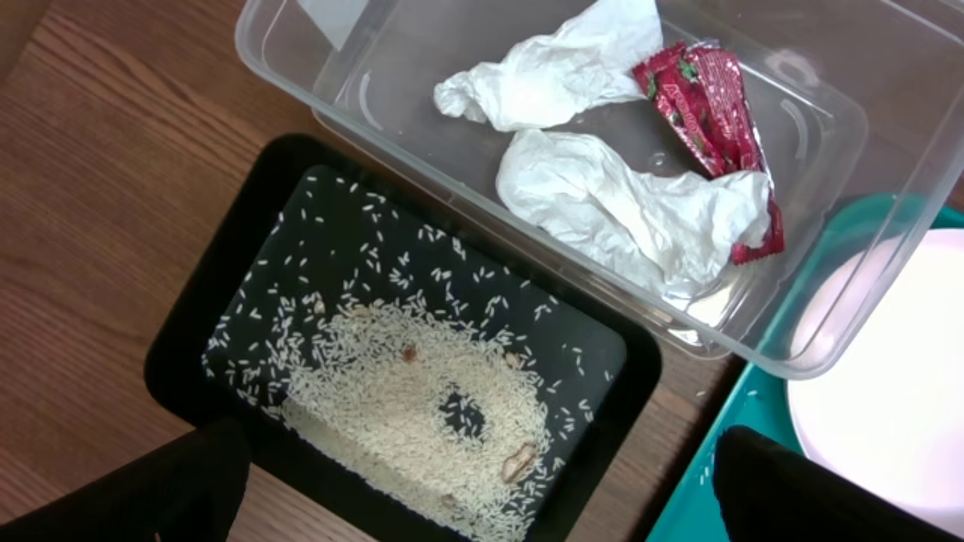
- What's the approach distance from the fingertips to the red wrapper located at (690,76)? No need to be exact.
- approximately 23 centimetres
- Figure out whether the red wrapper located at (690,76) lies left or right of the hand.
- right
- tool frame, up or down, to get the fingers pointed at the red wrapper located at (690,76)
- up
